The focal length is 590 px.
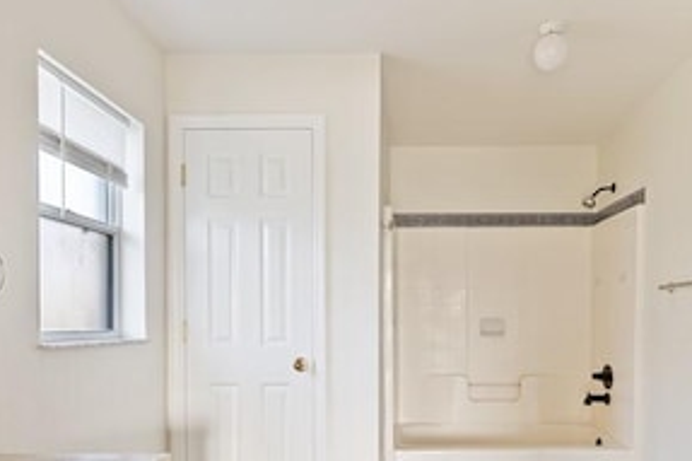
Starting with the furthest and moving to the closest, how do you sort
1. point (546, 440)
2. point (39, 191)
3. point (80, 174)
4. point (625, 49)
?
point (546, 440), point (625, 49), point (80, 174), point (39, 191)

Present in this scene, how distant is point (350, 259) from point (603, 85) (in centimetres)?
166

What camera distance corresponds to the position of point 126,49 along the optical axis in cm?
259

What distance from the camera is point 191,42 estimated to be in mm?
2831

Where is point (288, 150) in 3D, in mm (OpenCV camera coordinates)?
(-244, -337, 2856)

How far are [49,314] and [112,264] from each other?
1.64 feet

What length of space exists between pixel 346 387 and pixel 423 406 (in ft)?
5.41

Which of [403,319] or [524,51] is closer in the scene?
[524,51]

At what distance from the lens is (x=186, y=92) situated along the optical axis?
2.95 meters

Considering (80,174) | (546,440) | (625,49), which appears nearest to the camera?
(80,174)

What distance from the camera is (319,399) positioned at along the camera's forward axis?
8.73 feet

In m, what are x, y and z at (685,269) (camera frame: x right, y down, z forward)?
(1.65, 0.19, 2.69)

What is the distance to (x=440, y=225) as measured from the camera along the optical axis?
14.0 feet

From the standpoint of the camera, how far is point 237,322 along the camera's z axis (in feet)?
9.11

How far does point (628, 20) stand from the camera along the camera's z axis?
2.49 m

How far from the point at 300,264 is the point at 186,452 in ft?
3.37

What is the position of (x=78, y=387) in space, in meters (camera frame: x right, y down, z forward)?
(-0.88, 0.54, 2.00)

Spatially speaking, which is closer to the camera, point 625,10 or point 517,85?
point 625,10

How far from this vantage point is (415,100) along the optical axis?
3439 millimetres

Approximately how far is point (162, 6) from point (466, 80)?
1.46 meters

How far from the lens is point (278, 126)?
9.42 ft

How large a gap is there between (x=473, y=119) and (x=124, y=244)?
2.19m

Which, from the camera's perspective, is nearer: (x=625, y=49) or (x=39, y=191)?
(x=39, y=191)
